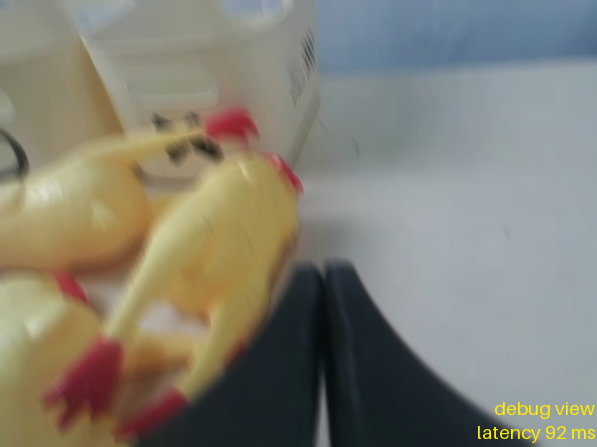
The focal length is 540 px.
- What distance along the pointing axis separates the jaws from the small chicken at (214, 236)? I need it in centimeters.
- The small chicken at (214, 236): 19.1 centimeters.
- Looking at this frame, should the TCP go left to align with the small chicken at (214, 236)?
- yes
